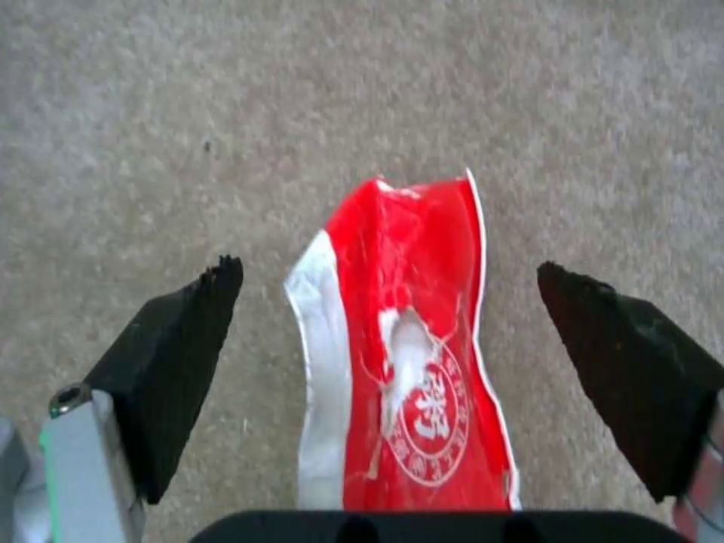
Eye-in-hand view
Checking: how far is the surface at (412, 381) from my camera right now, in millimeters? 127 mm
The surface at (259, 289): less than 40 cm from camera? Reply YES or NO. YES
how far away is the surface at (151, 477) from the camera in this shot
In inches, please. 3.0 in
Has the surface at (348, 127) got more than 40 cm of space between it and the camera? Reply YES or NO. NO
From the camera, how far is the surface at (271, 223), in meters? 0.186 m
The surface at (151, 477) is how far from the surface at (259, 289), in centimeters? 10.4 cm
